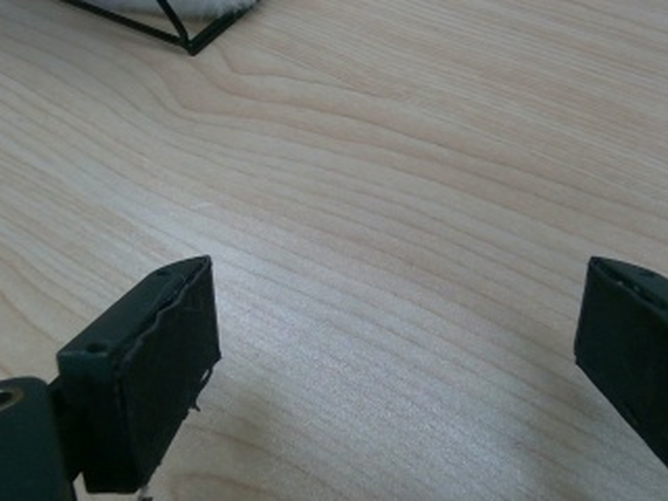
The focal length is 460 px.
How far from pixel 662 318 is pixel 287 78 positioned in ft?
0.484

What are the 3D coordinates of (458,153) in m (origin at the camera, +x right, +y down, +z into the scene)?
(0.041, -0.032, 0.146)

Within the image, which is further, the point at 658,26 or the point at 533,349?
the point at 658,26

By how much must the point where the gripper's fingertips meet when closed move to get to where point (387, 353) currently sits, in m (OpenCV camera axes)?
(-0.001, 0.020, 0.004)

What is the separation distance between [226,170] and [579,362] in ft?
0.389

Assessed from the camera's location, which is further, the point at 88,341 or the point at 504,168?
the point at 504,168

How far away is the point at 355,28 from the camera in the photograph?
0.610 feet

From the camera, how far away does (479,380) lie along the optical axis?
110 mm

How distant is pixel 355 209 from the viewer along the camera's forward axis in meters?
0.139

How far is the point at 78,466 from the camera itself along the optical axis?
0.064m

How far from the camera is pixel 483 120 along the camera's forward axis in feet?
0.503

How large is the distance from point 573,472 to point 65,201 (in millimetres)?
165

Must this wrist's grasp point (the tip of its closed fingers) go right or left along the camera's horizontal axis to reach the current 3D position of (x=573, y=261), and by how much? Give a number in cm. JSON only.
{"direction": "right", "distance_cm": 5.2}

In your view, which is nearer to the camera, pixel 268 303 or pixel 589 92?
pixel 268 303

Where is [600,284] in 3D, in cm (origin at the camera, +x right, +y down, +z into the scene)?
(5.0, 0.6, 8.2)

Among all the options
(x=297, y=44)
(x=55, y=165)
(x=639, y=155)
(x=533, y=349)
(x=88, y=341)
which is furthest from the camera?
(x=297, y=44)

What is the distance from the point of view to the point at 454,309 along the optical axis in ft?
0.392

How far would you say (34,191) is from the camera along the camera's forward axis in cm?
15.6

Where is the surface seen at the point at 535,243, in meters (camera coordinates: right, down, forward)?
(0.058, -0.002, 0.127)

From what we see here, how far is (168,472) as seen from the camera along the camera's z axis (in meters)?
0.107

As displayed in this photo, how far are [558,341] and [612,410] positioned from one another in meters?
0.019

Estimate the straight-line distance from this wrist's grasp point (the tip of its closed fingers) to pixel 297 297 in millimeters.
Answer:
30

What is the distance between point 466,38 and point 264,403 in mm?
154

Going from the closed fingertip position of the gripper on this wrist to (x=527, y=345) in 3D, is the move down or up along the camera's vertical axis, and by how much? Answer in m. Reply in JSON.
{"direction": "down", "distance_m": 0.018}

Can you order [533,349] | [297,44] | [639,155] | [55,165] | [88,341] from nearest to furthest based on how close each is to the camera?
[88,341], [533,349], [639,155], [55,165], [297,44]

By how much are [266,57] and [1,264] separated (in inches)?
4.58

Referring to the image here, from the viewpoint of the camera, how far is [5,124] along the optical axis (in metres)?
0.175
